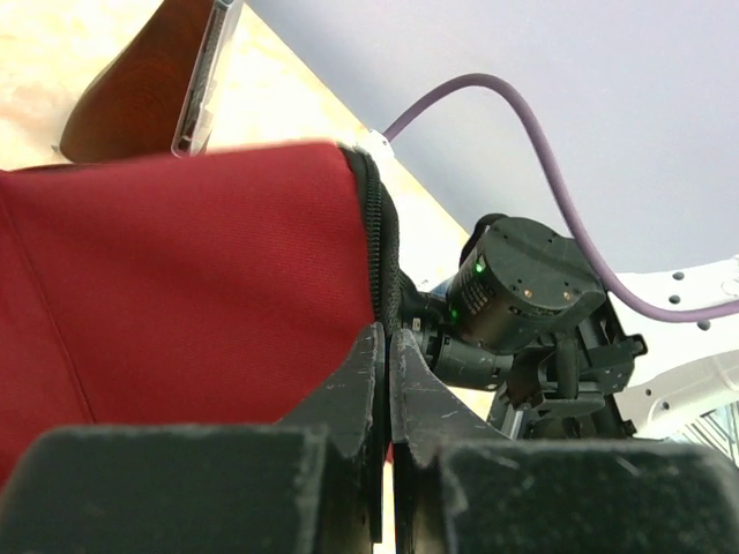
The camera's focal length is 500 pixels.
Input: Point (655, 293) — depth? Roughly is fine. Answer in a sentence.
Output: The range from the camera to point (655, 293) is 0.31 m.
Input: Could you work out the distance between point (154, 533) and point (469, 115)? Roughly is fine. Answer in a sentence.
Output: In the real scene, point (154, 533) and point (469, 115) are separated by 0.76 m, point to point.
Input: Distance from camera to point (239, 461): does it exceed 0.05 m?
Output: no
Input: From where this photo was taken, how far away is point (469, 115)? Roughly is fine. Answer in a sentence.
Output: The depth of point (469, 115) is 0.73 m.
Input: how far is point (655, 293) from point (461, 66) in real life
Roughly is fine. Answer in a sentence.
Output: As the crow flies, point (461, 66) to point (655, 293) is 0.50 m.
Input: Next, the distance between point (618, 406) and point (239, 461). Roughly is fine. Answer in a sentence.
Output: The distance from point (618, 406) to point (239, 461) is 0.50 m.
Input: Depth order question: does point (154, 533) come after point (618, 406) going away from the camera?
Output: no
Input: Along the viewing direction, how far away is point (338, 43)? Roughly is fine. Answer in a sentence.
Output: Judging by eye, point (338, 43) is 0.76 m from the camera.
